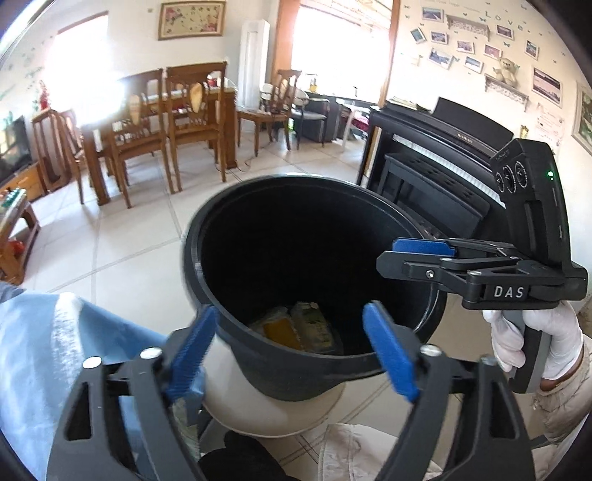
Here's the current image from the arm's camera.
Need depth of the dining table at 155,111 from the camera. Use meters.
approximately 1.259 meters

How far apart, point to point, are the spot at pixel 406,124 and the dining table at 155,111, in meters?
approximately 1.817 meters

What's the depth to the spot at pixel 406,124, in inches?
approximately 49.5 inches

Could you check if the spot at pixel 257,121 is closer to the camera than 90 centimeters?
no

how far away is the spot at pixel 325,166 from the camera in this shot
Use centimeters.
approximately 240.1 centimeters

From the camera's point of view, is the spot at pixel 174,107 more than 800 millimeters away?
yes

